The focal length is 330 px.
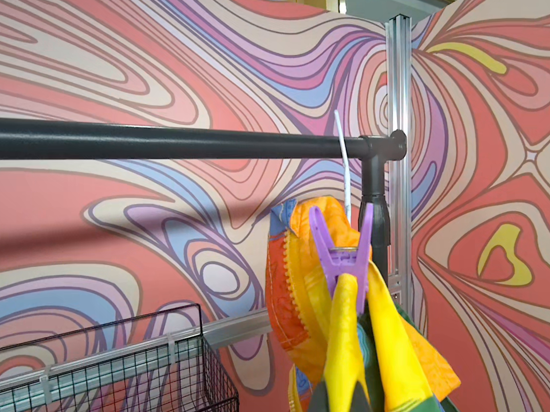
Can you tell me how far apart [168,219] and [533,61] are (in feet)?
1.87

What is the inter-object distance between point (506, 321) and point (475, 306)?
5.7cm

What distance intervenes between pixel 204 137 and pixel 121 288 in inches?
13.56

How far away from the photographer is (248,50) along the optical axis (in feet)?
1.83

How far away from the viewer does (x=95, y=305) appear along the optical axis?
486 mm

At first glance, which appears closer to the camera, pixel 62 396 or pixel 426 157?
pixel 62 396

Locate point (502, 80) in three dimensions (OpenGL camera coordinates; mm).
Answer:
(356, 185, -468)

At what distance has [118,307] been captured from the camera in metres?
0.50

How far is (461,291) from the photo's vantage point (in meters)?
0.56

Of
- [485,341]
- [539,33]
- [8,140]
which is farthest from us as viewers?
[485,341]

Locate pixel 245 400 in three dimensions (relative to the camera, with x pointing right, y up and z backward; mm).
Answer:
(-45, -314, -578)

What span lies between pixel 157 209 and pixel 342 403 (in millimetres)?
471

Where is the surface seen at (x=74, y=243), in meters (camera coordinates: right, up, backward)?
(-0.247, -0.047, -0.476)

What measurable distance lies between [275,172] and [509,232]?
1.294 ft

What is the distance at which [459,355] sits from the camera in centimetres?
57.0

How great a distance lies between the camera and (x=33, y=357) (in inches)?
18.12

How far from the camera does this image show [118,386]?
502mm

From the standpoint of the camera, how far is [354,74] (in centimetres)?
63.8

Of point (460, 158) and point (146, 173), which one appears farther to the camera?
point (460, 158)

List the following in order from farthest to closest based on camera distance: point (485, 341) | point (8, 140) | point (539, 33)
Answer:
1. point (485, 341)
2. point (539, 33)
3. point (8, 140)

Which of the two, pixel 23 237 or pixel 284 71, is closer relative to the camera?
pixel 23 237

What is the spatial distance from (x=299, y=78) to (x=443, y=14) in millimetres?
284

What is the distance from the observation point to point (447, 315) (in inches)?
23.20
